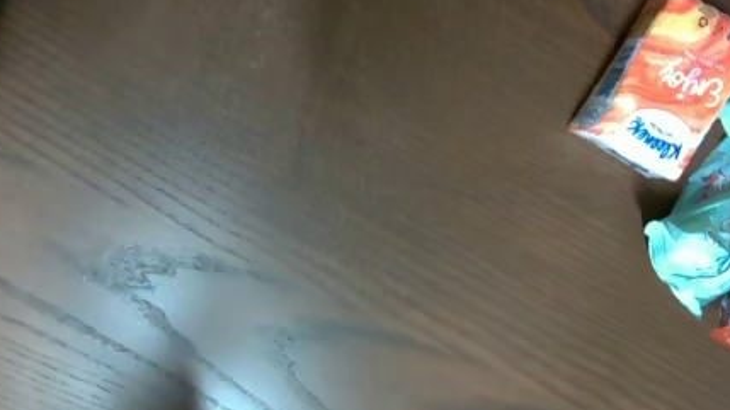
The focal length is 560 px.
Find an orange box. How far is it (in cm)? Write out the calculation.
Pixel: (688, 51)
Opposite edges: (618, 52), (717, 115)
Apparent size = sqrt((717 - 618)^2 + (115 - 52)^2) = 117 px
True size ≈ 5.4 cm
Depth = focal length * true size / apparent size = 560 * 5.4 / 117 = 25.8 cm
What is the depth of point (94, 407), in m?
0.328
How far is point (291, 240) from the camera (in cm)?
30.2
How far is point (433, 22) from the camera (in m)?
0.273
